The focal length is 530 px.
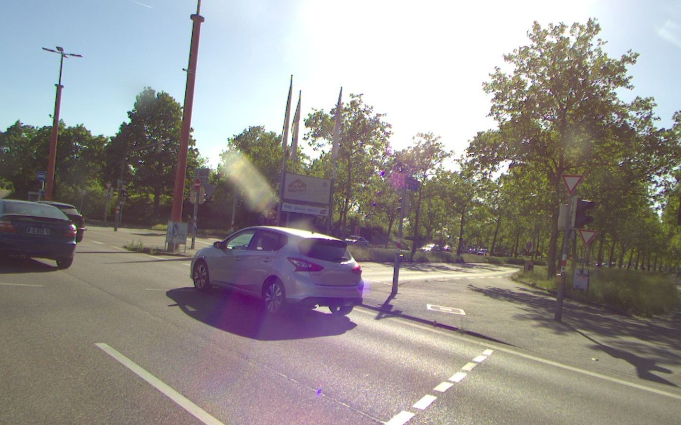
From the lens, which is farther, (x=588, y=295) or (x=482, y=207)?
(x=482, y=207)

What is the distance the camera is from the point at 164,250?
2416 cm

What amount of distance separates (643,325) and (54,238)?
1618cm

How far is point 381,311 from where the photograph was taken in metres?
11.5

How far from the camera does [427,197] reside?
51.0m

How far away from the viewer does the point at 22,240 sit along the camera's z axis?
431 inches

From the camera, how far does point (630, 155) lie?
28449 millimetres

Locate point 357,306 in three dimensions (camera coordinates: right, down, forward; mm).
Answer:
(306, 1580, 9070)

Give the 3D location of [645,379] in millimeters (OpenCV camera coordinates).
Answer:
(4563, 2406, 7570)

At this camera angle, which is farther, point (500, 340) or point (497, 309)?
point (497, 309)

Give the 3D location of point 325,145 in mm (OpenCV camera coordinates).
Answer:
(-994, -4535, 37468)

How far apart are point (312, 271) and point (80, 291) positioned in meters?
4.25

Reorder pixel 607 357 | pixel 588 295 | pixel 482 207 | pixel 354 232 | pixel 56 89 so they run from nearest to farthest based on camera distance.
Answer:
pixel 607 357 → pixel 588 295 → pixel 56 89 → pixel 482 207 → pixel 354 232

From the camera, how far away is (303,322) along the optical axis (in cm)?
889

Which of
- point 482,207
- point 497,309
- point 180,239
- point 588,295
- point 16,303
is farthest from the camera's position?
point 482,207

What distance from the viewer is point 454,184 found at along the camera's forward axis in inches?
1959

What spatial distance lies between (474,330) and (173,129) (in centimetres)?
5250

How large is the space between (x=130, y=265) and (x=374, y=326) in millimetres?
8872

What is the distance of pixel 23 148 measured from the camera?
77.5 metres

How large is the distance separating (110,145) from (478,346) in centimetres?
5886

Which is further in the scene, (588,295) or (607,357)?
(588,295)

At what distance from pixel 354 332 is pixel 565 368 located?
3279 mm

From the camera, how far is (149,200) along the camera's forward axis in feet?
208
